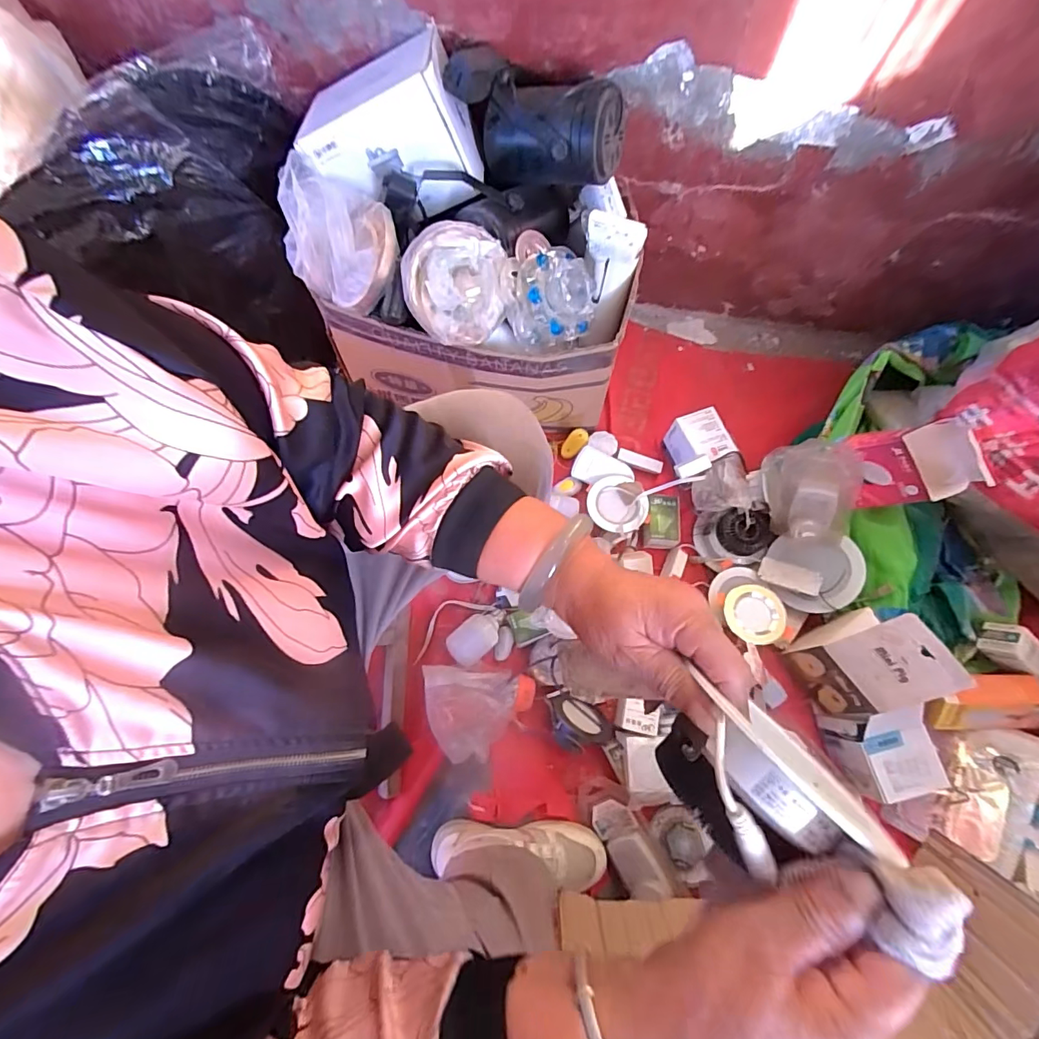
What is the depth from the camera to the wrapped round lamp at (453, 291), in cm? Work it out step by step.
Edges: (453, 220), (453, 346)
Actual span parallel to the image plane ~ 15.9 cm
Apparent span = 346 - 220 = 126 px
Focal length ~ 480 px
Distance = focal length * actual span / apparent span = 480 * 15.9 / 126 = 60.6 cm
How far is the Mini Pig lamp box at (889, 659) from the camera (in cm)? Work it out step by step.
Edges: (801, 688), (948, 648)
Actual span parallel to the image plane ~ 21.0 cm
Apparent span = sqrt((948 - 801)**2 + (688 - 648)**2) = 152 px
Distance = focal length * actual span / apparent span = 480 * 21.0 / 152 = 66.3 cm
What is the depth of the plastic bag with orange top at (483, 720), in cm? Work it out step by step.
Edges: (424, 697), (534, 697)
Actual span parallel to the image plane ~ 16.4 cm
Apparent span = 534 - 424 = 110 px
Distance = focal length * actual span / apparent span = 480 * 16.4 / 110 = 71.6 cm
